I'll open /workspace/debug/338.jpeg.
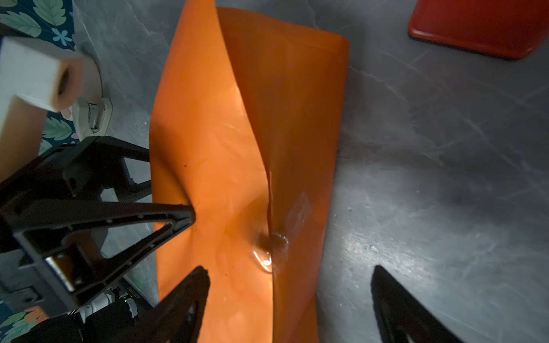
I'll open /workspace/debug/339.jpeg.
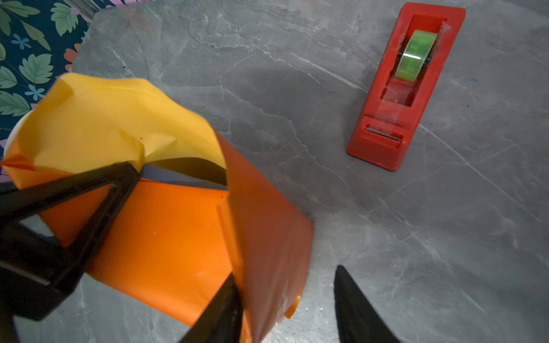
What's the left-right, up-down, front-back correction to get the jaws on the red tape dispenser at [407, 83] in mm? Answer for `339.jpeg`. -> right by 122, up by 72 and forward by 146
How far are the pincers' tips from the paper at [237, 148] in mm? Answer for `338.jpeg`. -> 64
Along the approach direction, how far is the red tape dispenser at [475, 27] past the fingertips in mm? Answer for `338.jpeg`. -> 63
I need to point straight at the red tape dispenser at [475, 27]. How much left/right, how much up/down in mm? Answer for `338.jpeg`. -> right by 103 and up by 105
